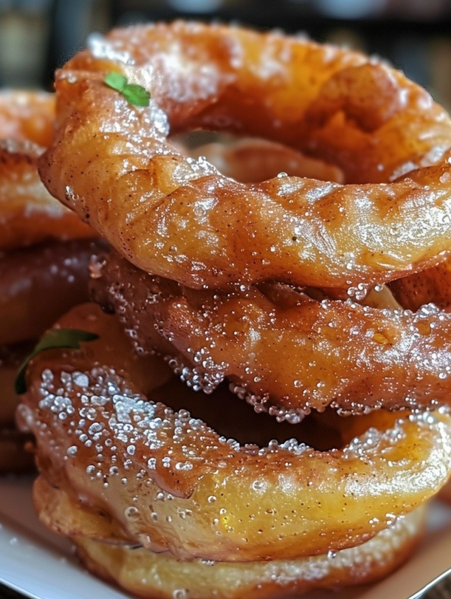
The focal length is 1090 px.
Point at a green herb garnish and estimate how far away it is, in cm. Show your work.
Pixel: (50, 343)
Edge pixels: (14, 381), (87, 330)
Span in the image = √((87 − 14)² + (381 − 330)²) = 89 px
Physical span ≈ 1.7 cm
Distance = focal length × physical span / span in the image = 1090 × 1.7 / 89 = 20.8 cm
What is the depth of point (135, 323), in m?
0.200
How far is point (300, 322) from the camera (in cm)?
18.6
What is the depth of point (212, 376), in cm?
18.6
